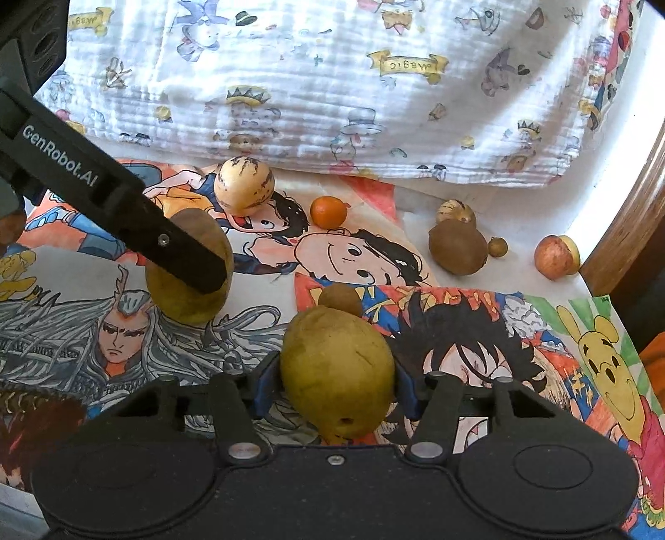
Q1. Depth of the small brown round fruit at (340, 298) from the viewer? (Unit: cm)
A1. About 18.9 cm.

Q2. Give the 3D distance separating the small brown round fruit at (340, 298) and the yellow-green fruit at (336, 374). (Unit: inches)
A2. Just about 3.3 in.

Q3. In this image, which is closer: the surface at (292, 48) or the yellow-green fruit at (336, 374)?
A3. Should be the yellow-green fruit at (336, 374).

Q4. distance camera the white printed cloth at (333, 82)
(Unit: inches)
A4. 8.7 in from the camera.

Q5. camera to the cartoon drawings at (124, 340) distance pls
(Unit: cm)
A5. I'd say 14.0 cm.

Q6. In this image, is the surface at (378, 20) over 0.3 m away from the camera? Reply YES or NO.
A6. NO

